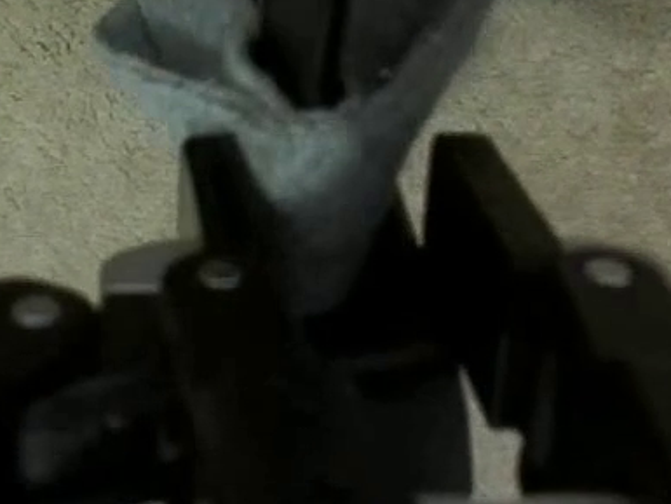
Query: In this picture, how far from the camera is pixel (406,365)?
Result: ~15.7 cm
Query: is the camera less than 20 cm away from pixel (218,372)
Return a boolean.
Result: true
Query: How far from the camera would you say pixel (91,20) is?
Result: ~113.1 cm
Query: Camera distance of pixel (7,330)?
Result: ~11.4 cm
